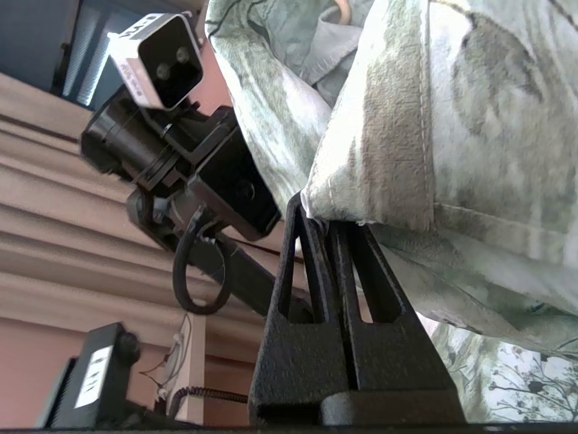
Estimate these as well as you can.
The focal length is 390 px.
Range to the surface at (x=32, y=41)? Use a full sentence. The distance from the camera to the surface at (x=32, y=41) is 4.9 ft.
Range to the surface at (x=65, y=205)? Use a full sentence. The distance from the camera to the surface at (x=65, y=205) is 4.9 ft.
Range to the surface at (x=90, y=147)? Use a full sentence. The distance from the camera to the surface at (x=90, y=147) is 0.9 ft.
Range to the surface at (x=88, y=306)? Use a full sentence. The distance from the camera to the surface at (x=88, y=306) is 5.7 ft.
